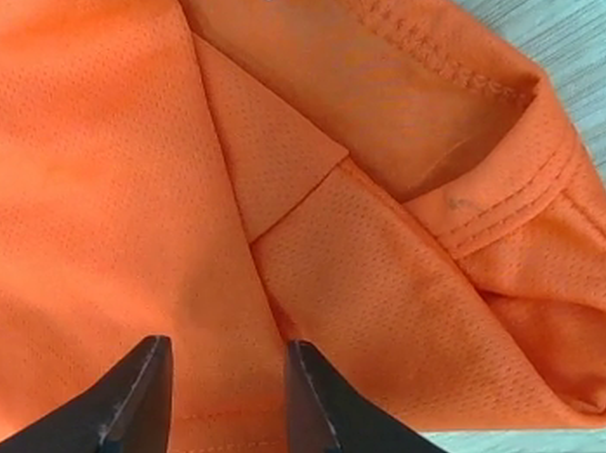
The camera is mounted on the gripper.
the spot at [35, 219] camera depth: 0.166 meters.
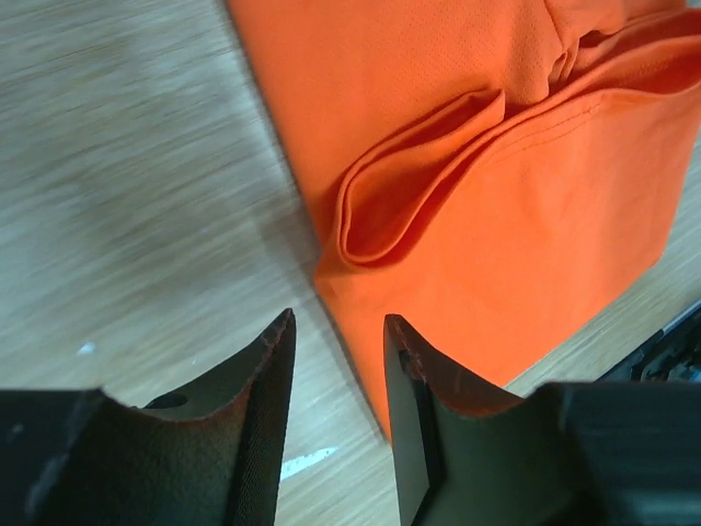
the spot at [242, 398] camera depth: 0.074 meters.
